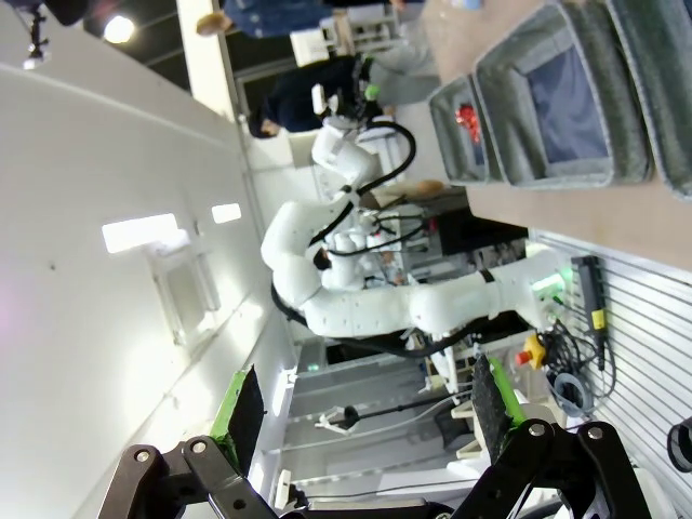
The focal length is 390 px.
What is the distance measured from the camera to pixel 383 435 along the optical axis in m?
3.981

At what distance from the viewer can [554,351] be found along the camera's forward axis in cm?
97.2

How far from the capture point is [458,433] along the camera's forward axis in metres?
3.398

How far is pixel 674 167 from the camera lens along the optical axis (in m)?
0.253

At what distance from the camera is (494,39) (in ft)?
2.052

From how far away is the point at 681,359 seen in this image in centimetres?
48.1

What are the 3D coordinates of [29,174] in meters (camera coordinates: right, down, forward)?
(-1.605, -0.482, 1.522)

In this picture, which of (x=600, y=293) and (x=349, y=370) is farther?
(x=349, y=370)

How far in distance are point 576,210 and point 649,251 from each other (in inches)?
6.77

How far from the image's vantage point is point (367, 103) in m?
0.944

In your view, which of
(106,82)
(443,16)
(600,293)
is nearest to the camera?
(600,293)

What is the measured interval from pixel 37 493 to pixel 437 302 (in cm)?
172.9

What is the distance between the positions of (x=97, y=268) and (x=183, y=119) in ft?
8.391

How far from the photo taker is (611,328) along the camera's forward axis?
70.5cm

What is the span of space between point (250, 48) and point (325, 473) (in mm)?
6731

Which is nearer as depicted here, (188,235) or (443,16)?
(443,16)

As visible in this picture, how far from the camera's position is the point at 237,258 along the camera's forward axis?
193.52 inches

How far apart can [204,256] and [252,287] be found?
1460 millimetres

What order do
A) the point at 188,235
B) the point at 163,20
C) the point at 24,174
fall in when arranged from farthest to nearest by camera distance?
the point at 163,20 → the point at 188,235 → the point at 24,174

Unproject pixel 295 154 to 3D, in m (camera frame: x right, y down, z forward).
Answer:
(-0.823, -1.942, 6.488)

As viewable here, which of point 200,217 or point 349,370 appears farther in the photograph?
point 349,370

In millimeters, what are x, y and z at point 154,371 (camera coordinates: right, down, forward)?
(-1274, 684, 2391)

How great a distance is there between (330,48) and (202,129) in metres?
2.401
